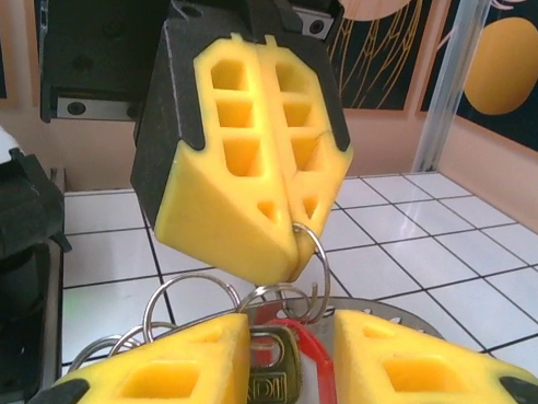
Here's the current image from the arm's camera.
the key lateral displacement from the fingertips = Left by 0.004 metres
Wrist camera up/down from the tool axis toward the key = Down
